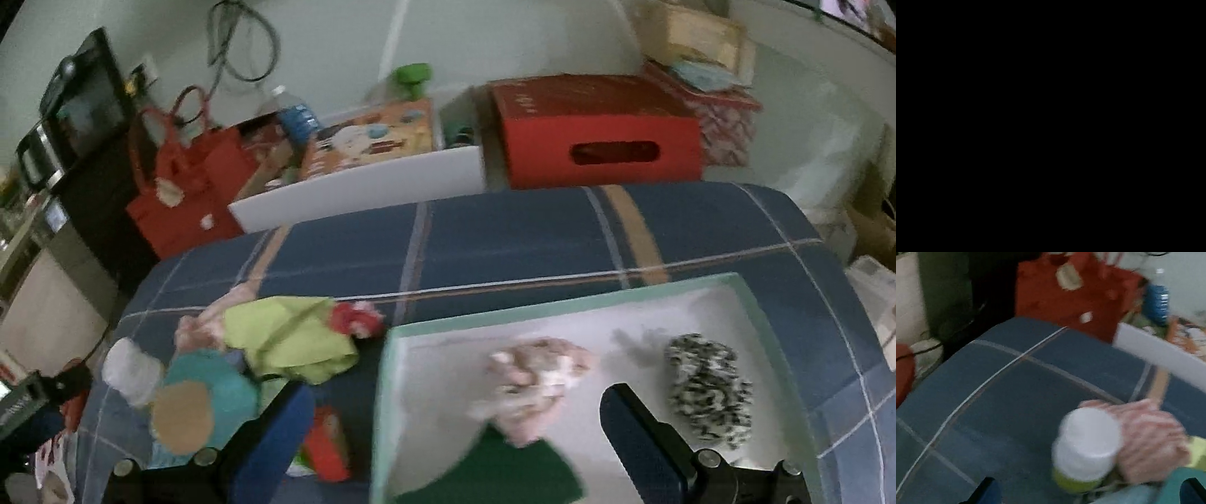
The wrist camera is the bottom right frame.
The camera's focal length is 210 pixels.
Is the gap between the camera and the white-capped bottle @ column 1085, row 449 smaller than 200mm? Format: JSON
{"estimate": true}

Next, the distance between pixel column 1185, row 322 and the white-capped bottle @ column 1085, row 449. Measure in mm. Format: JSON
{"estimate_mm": 523}

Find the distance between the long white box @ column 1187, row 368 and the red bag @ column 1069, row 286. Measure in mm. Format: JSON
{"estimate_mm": 326}

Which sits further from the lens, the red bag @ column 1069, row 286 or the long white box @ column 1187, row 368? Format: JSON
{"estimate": "red bag"}

